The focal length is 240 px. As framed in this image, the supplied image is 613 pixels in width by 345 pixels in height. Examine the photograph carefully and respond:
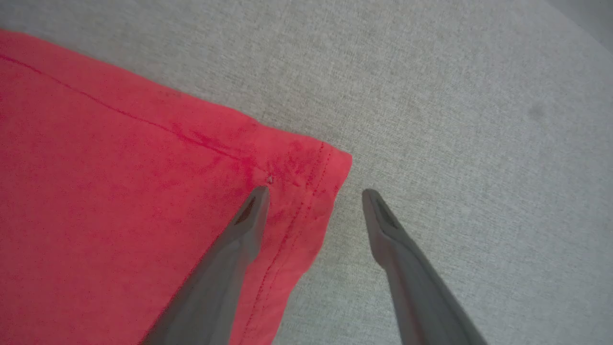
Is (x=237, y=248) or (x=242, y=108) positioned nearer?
(x=237, y=248)

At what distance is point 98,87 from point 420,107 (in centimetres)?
16.6

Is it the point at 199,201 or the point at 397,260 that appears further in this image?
the point at 199,201

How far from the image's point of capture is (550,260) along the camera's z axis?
0.150 meters

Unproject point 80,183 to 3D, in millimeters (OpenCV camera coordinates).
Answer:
(-108, 5, 109)

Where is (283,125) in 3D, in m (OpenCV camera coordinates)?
(-0.011, -0.024, 0.122)

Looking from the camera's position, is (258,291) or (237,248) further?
(258,291)

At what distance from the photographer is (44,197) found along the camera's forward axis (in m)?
0.107

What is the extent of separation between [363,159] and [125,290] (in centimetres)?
13.9

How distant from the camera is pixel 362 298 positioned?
132mm

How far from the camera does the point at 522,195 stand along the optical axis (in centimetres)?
14.5

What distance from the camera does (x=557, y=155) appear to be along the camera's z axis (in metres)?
0.149

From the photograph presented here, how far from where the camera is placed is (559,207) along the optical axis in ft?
0.493

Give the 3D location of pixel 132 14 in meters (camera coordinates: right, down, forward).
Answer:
(-0.087, -0.080, 0.114)

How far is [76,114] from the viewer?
107 mm

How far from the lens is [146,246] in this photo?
0.375 ft

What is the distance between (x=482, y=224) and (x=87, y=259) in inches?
8.49

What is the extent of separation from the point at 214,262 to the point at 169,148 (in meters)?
0.071

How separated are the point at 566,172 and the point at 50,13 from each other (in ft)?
1.040

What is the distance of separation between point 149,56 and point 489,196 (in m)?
0.205

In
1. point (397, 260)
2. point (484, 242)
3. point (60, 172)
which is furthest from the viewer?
point (484, 242)

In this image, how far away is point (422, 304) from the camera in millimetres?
60

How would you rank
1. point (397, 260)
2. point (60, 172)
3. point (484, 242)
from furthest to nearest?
1. point (484, 242)
2. point (60, 172)
3. point (397, 260)
